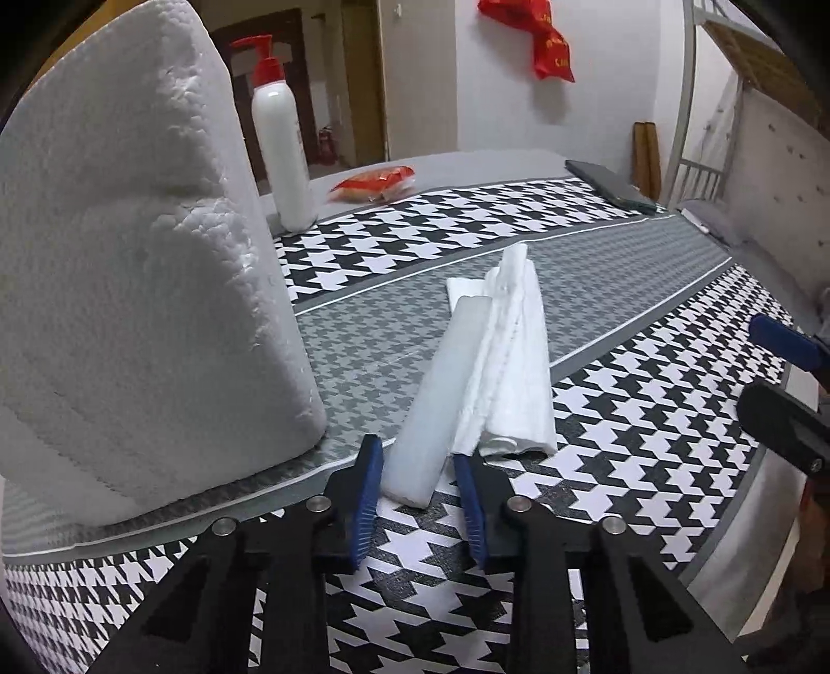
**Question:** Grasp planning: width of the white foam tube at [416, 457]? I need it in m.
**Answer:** About 0.020 meters.

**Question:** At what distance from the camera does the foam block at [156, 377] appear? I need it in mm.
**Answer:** About 68 millimeters.

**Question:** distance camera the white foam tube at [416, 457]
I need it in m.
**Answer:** About 0.119 meters.

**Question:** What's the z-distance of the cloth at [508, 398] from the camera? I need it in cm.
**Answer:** About 12.7 centimeters.

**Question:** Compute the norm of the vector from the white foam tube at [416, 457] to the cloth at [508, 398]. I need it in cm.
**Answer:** About 4.4 centimeters.

